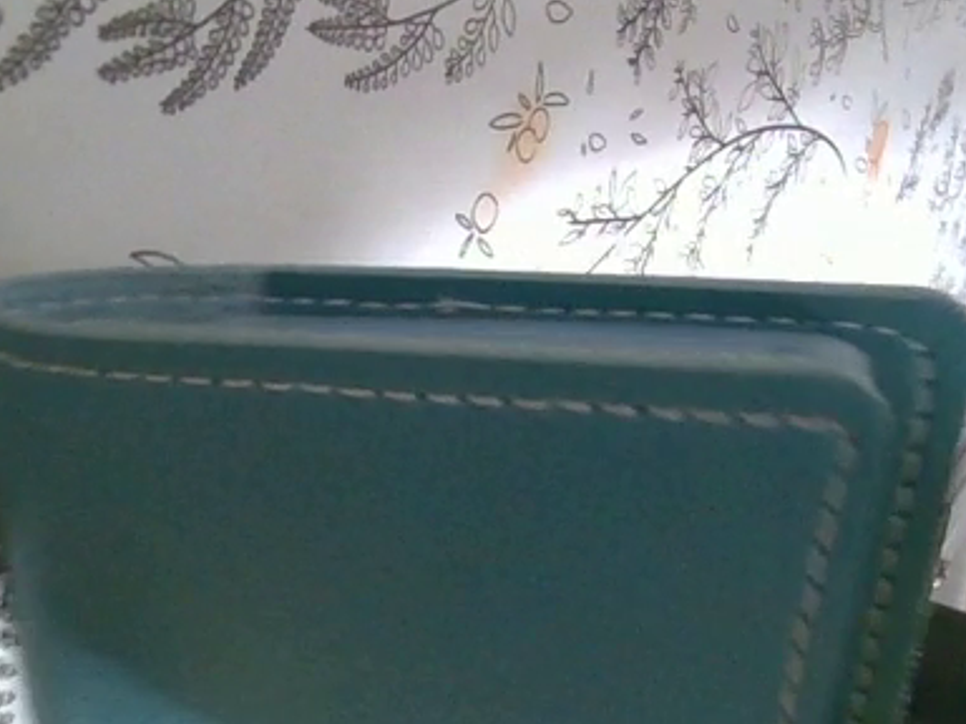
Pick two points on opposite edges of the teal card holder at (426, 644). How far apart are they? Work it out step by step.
Physical size ~ 8.1 cm
Edge pixels: (21, 657), (914, 657)
Size in the image = 914 - 21 = 893 px
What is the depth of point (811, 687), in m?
0.07
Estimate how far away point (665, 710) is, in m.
0.08
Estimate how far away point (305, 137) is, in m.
0.11
